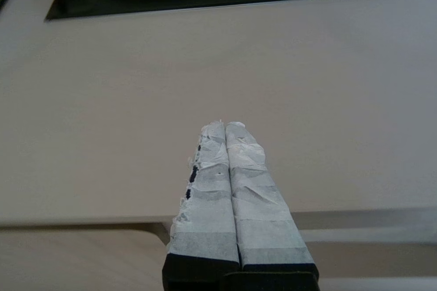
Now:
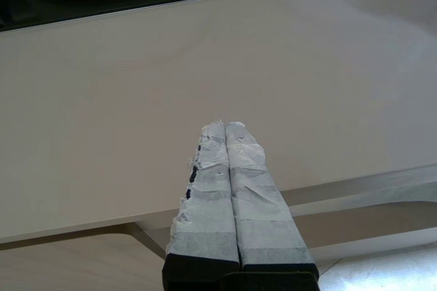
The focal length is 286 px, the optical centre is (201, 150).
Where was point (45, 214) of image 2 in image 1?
[75, 201]
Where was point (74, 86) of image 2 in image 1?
[118, 79]
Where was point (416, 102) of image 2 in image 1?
out of view
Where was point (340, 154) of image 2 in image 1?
[391, 180]
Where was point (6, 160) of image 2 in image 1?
[45, 143]
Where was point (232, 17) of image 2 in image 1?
[284, 26]
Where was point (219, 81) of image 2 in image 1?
[265, 88]
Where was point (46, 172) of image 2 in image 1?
[81, 159]
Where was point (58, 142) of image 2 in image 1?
[96, 131]
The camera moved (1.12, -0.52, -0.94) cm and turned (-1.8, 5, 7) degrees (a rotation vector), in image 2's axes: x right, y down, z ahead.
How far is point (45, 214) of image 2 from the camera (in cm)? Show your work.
Same point in image 1: (75, 201)
Lens distortion: small
Without the rotation = (75, 201) rotated by (1.8, -5, -7) degrees = (52, 211)
Disparity in x = 52 - 45 = 7 px, too small to triangulate
Depth by eye ≈ 24.4 cm
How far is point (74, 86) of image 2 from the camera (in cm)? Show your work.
Same point in image 1: (118, 79)
Lens distortion: small
Without the rotation = (118, 79) rotated by (1.8, -5, -7) degrees = (80, 80)
Disparity in x = 80 - 74 = 6 px, too small to triangulate
Depth by eye ≈ 31.9 cm
